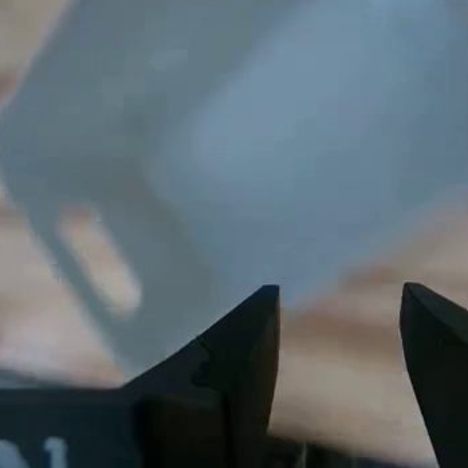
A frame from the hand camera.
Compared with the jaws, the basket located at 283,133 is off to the left.
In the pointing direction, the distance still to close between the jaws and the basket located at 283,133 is 13 centimetres.
